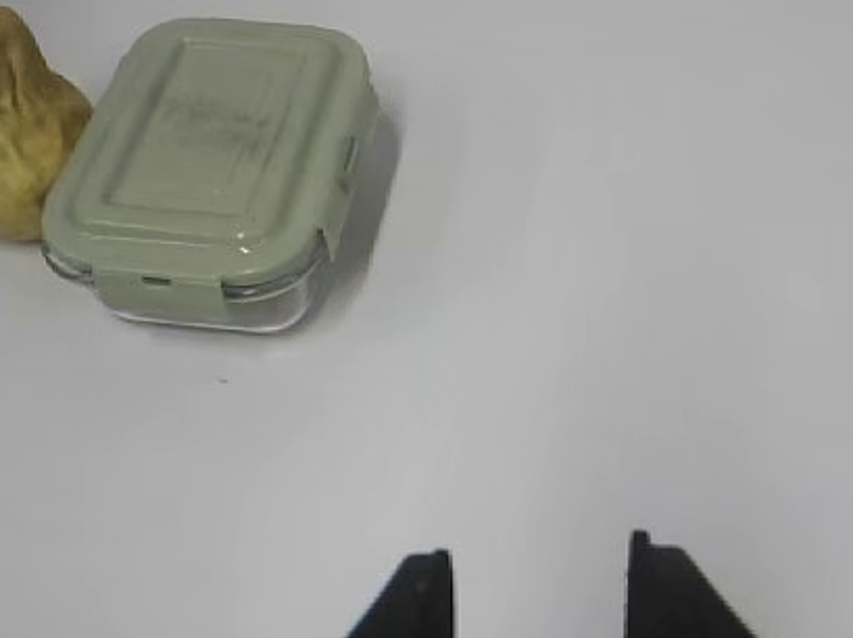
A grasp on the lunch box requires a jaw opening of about 10.4 cm.
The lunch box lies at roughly 38.3 cm from the camera.
